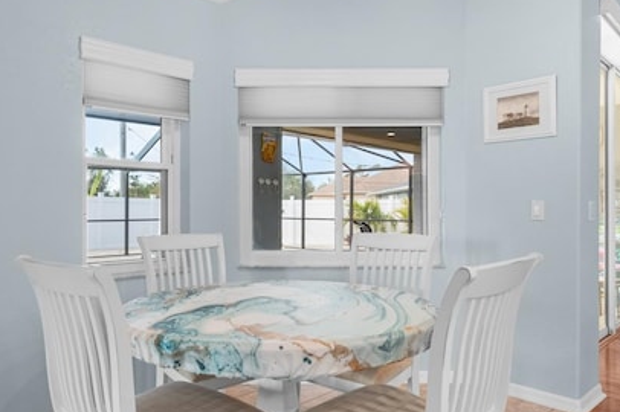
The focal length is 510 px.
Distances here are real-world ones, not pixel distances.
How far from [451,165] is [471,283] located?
2.19 metres

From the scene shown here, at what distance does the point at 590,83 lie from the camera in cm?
280

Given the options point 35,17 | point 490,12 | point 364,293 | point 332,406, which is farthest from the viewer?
point 490,12

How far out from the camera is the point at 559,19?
2.74 meters

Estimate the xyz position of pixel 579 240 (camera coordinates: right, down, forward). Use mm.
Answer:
(1395, 183, 2683)

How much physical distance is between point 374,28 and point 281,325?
2337mm

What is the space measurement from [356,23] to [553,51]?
1.13 meters

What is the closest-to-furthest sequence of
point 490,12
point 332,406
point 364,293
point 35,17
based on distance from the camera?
point 332,406 → point 364,293 → point 35,17 → point 490,12

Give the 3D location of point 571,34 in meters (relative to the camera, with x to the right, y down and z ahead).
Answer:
(1.34, -0.88, 2.71)

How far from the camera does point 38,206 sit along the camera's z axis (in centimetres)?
241

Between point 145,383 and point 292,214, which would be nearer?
point 145,383

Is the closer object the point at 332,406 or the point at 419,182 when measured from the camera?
the point at 332,406

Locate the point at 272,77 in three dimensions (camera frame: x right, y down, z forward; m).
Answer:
(-0.24, -0.81, 3.21)

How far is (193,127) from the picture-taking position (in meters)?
3.16

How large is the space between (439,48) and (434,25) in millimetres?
141

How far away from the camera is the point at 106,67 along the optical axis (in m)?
2.70

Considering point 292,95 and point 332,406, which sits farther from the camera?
point 292,95

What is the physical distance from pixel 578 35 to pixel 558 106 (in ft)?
1.17

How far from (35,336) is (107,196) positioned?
872 millimetres

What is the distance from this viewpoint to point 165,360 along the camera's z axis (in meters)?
1.25

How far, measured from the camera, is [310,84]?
3202 mm

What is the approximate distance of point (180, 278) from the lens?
2.39 m

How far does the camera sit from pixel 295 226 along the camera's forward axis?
3383mm
